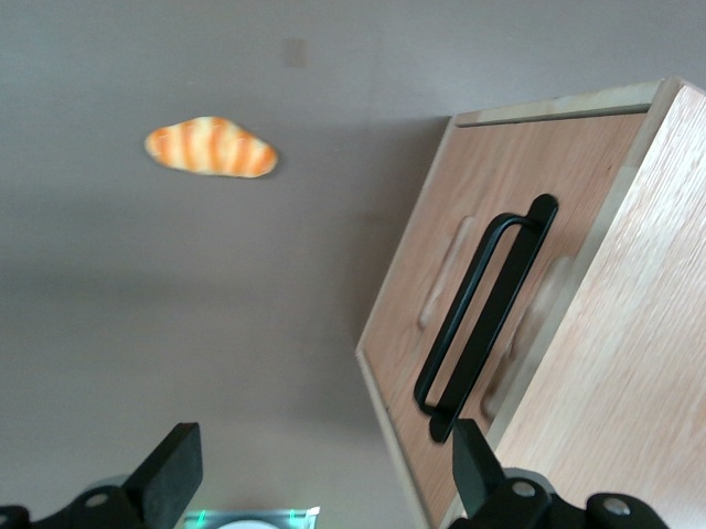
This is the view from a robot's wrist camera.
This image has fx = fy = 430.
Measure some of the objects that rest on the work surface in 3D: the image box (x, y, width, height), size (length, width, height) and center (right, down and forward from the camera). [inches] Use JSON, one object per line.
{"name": "orange striped bread", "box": [145, 117, 133, 60], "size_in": [5.3, 2.4, 1.4], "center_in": [-6.1, -5.2, 18.7]}

